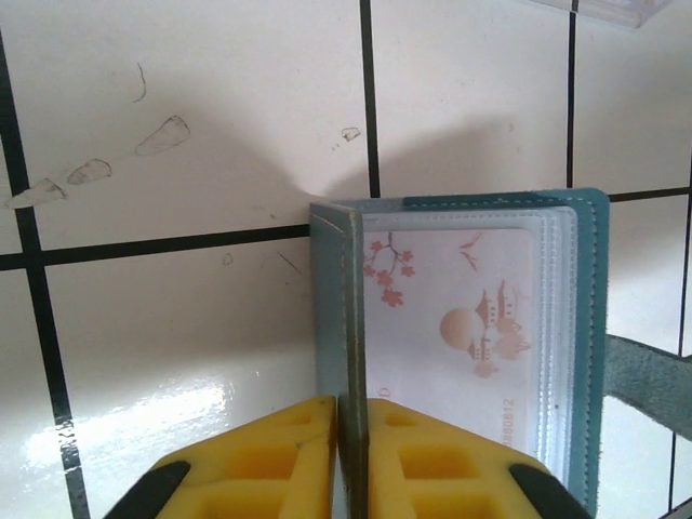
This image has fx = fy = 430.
The depth at the point at <396, 196> is 15cm.
The blossom-printed card at <453, 324> sits 12cm from the camera.
Looking through the camera, the point at <547, 324> is about 12cm away.
